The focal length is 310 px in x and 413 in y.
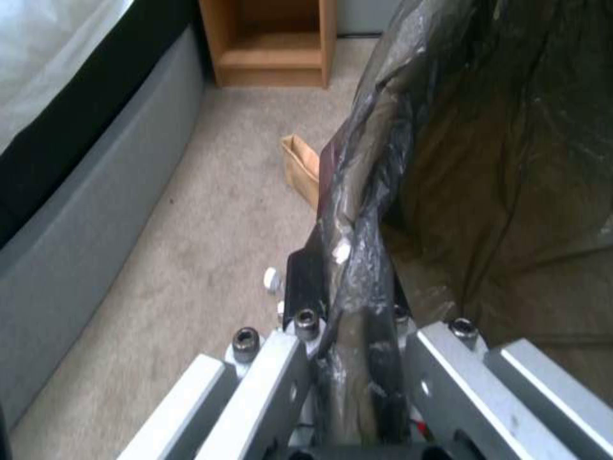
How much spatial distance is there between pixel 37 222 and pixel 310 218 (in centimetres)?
50.4

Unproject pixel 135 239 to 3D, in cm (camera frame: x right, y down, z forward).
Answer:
(-38.9, 1.3, 70.5)

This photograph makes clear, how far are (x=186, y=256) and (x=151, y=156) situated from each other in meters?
0.199

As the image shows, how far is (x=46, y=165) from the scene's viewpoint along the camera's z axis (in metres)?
0.478

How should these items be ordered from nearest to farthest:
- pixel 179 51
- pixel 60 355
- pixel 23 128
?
1. pixel 23 128
2. pixel 60 355
3. pixel 179 51

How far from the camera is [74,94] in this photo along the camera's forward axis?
0.504 m

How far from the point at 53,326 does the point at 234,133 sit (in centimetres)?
58.9

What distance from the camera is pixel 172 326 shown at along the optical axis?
60.7cm

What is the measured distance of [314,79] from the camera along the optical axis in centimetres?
109.9

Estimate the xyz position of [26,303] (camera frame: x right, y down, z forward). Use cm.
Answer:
(-43.9, 8.4, 48.2)

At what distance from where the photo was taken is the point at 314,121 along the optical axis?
37.92 inches

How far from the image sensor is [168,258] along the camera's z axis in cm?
69.8

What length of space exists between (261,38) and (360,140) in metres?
1.211

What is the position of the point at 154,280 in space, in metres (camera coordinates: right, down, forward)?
(-0.326, 0.079, 0.668)

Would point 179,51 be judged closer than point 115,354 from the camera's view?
No

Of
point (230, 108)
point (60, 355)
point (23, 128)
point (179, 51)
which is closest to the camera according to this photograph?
point (23, 128)

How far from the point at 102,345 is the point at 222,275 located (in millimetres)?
245

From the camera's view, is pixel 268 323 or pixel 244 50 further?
pixel 244 50

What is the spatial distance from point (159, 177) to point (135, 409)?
41.4 centimetres

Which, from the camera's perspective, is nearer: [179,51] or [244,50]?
[179,51]

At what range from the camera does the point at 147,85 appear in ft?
2.299

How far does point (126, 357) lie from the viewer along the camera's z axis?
0.581 meters

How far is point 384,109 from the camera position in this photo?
142 mm
